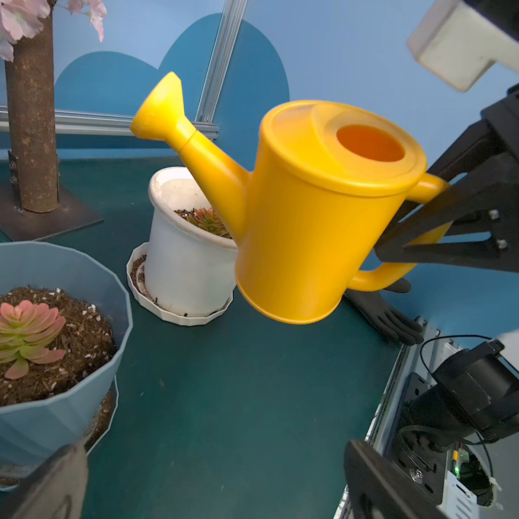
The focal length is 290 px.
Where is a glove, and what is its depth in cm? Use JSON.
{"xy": [393, 325], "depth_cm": 53.6}
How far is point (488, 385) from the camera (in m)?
0.322
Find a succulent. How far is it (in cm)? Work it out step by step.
Position in the image: (15, 330)
Opposite edges: (0, 306), (28, 368)
Size in pixels = √((28 − 0)² + (368 − 306)²) = 68 px
Actual size ≈ 4.5 cm
Distance from the camera = focal length × actual size ÷ size in pixels = 290 × 4.5 ÷ 68 = 19.2 cm
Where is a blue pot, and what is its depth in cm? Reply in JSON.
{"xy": [18, 433], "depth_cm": 16.9}
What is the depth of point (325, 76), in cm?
60.0
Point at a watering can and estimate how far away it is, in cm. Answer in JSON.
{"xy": [306, 211], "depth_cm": 15.1}
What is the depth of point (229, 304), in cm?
42.6
